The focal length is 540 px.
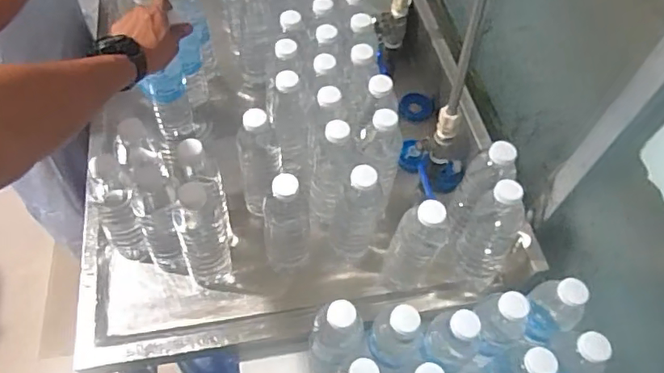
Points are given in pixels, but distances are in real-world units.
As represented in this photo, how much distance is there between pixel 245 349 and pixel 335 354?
16.5 cm

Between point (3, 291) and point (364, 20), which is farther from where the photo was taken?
point (3, 291)

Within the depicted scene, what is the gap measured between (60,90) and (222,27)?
1.897ft

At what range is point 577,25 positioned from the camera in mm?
778

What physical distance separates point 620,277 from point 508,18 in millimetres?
441

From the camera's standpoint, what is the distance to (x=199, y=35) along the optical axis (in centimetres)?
83.9

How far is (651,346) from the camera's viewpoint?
0.620m

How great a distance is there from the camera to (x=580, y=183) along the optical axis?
683 mm

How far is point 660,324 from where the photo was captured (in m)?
0.618

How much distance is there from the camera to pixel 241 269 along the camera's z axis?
79.4 centimetres

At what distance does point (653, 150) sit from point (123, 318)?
68.2 cm

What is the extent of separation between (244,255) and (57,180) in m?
0.626

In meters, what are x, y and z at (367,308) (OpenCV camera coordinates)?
(0.048, 0.174, 0.784)

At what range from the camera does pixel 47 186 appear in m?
1.185

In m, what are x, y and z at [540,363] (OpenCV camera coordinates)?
(0.218, 0.186, 0.593)

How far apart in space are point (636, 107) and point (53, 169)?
110.8 cm

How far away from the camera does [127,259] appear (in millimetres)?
791

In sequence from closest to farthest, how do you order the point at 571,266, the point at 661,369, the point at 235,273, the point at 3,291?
the point at 661,369, the point at 571,266, the point at 235,273, the point at 3,291

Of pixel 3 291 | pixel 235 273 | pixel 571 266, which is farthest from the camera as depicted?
pixel 3 291

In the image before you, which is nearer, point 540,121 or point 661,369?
point 661,369

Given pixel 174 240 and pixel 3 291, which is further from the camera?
pixel 3 291

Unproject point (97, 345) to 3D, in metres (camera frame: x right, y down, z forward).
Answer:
(-0.318, 0.214, 0.720)

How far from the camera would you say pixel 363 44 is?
2.516ft
